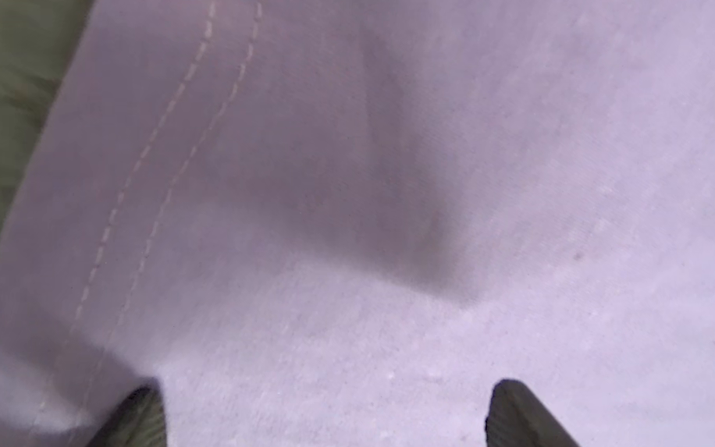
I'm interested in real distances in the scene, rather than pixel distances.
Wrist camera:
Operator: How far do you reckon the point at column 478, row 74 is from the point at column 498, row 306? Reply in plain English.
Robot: The direct distance between the point at column 478, row 74 and the point at column 498, row 306 works out to 48mm.
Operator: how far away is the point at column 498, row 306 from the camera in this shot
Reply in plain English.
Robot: The photo places the point at column 498, row 306 at a depth of 115mm.
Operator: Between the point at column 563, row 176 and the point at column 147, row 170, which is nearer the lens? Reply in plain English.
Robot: Of the point at column 563, row 176 and the point at column 147, row 170, the one nearer the lens is the point at column 147, row 170.
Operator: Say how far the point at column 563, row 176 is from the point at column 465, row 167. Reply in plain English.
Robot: The 3D distance between the point at column 563, row 176 and the point at column 465, row 167 comes to 22mm.
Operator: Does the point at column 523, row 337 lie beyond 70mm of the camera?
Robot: yes
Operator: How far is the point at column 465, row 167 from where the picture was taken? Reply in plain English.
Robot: The point at column 465, row 167 has a depth from the camera of 97mm.
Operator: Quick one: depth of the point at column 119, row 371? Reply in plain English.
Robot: The depth of the point at column 119, row 371 is 94mm.
